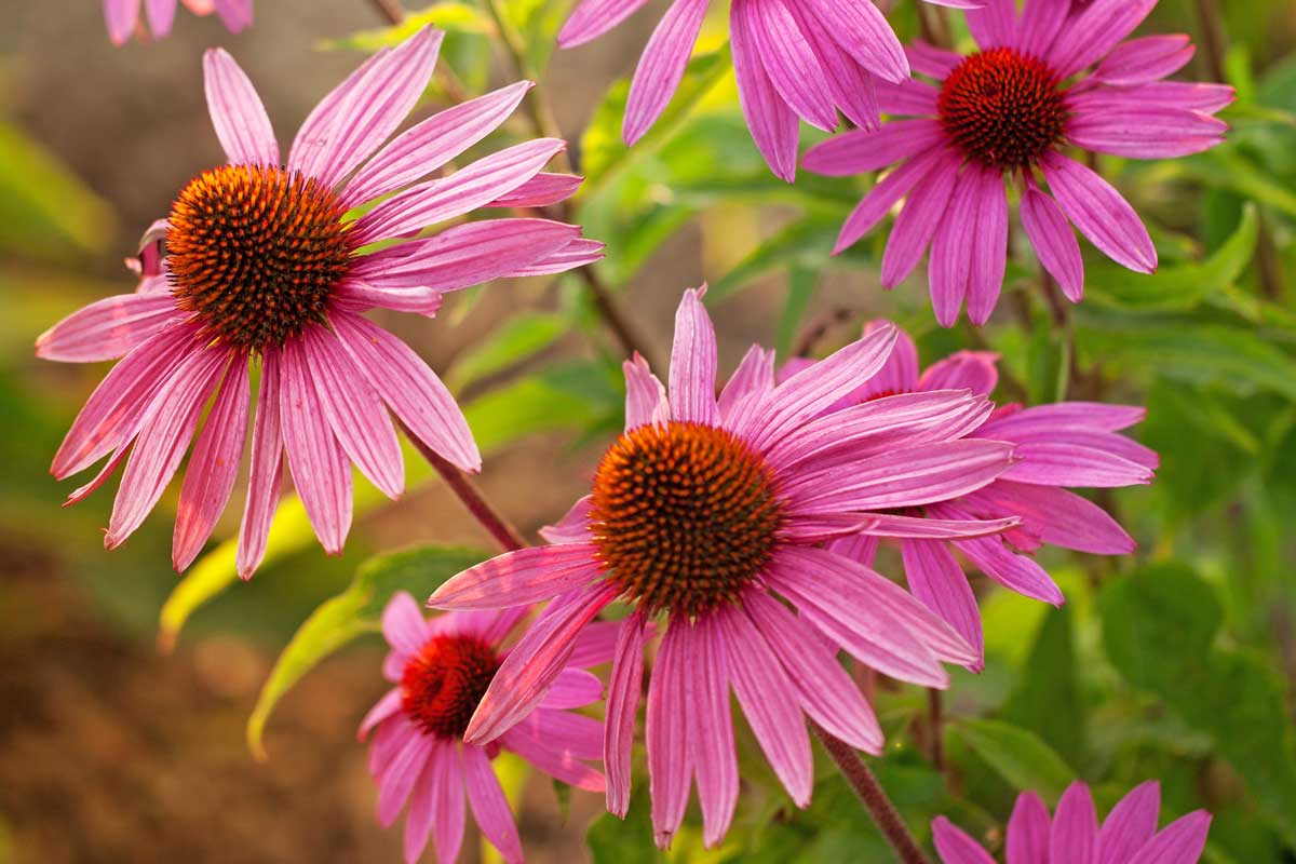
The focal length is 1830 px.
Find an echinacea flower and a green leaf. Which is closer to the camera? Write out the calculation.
Echinacea flower: at (734, 565), depth: about 31.0 cm
Green leaf: at (354, 617), depth: about 39.8 cm
Depths: 31.0 < 39.8
Closer: echinacea flower
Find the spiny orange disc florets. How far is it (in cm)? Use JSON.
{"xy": [683, 515], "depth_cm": 31.1}
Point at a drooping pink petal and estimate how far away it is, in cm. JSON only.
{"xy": [711, 727], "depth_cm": 30.0}
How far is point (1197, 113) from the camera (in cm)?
34.2
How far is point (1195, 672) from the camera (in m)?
0.43
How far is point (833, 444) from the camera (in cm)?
31.1
